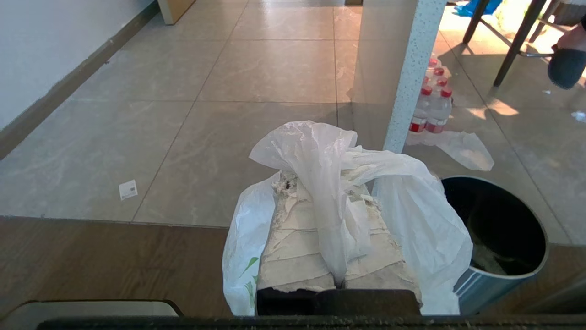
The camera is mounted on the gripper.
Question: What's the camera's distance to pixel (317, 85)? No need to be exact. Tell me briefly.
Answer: About 54 in.

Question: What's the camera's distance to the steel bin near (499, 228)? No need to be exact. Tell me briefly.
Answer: About 24 in.

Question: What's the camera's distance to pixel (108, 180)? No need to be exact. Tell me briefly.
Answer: About 40 in.

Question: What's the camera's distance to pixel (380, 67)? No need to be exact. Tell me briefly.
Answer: About 27 in.

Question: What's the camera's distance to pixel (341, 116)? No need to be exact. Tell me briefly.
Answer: About 48 in.

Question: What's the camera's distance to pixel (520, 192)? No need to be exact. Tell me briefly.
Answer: About 37 in.

